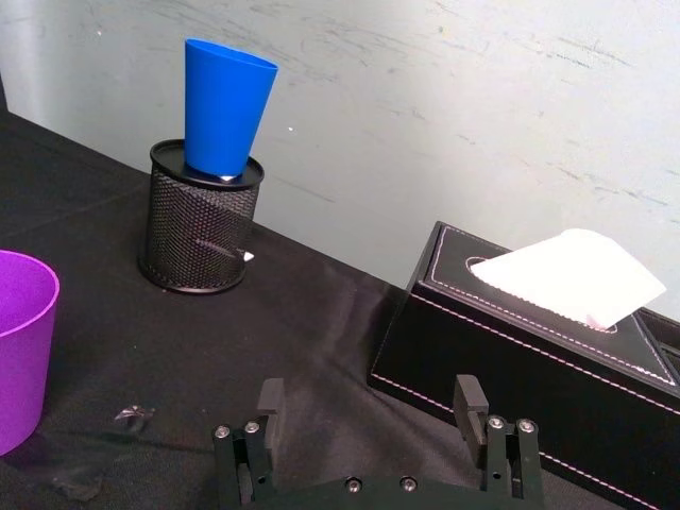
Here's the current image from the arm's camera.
- Distance from camera: which is greater, point (594,132) or point (578,403)? Use a full sentence.
- Between point (594,132) and point (578,403), the one lying at greater depth is point (594,132).
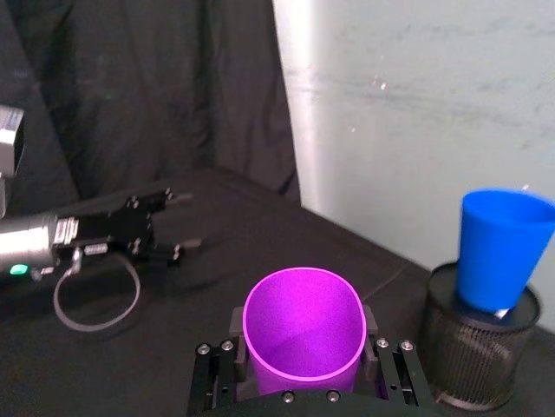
- Distance from camera: which is greater, point (178,317) or point (454,135)? Use a full sentence.
- Between point (178,317) and point (454,135), the one lying at greater depth is point (454,135).
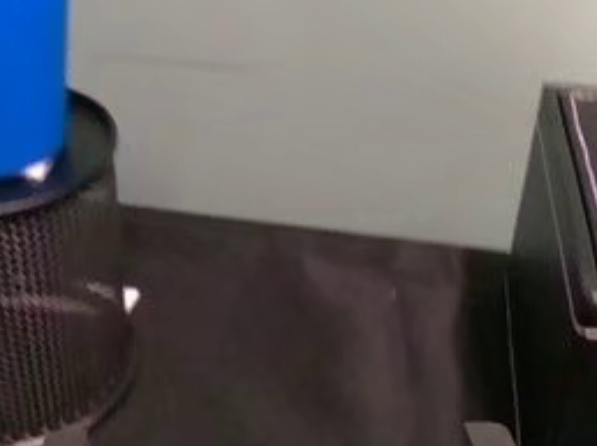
- Distance from camera: which is greater, point (260,45) or point (195,407)? Use a full sentence.
- Between point (260,45) and point (195,407), the one lying at greater depth is point (260,45).
